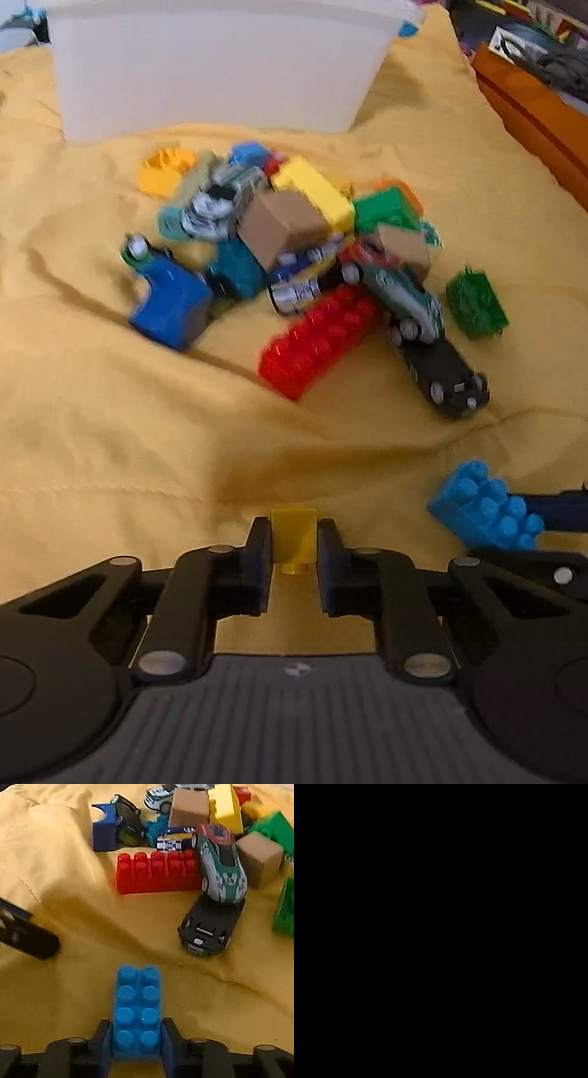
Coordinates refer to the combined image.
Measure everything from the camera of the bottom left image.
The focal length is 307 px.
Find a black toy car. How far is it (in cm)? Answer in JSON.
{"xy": [207, 927], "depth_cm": 18.0}
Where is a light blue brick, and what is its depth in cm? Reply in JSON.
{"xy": [136, 1009], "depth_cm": 14.0}
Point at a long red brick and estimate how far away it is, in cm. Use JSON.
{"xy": [158, 872], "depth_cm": 21.1}
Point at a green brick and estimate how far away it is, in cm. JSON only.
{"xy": [293, 908], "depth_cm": 18.0}
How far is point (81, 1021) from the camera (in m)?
0.169
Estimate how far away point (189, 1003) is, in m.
0.168
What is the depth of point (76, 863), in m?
0.239
